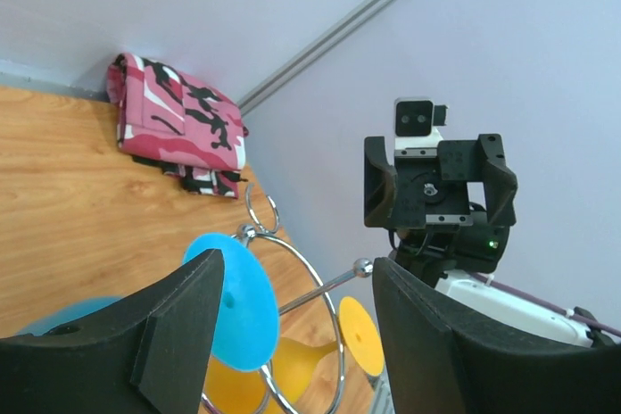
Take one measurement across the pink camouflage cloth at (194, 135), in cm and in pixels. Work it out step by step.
Real size ≈ 25.2 cm
Edges: (107, 87), (245, 163)
Apparent size = √((245 − 107)² + (163 − 87)²) = 158 px
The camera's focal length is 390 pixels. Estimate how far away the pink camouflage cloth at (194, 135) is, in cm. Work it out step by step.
Depth = focal length × real size / apparent size = 390 × 25.2 / 158 = 62.2 cm
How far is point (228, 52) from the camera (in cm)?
72.2
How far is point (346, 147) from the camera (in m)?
0.87
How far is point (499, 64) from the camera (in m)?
0.73
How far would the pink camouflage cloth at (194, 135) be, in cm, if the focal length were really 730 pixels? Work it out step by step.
Depth = focal length × real size / apparent size = 730 × 25.2 / 158 = 116.4 cm
